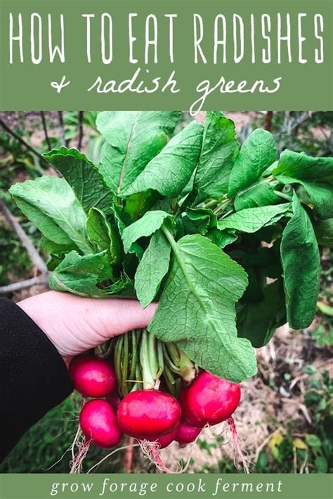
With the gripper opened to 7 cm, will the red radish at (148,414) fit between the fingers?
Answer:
yep
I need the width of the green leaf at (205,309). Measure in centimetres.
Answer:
5.8 cm
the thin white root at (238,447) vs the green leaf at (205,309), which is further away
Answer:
the thin white root
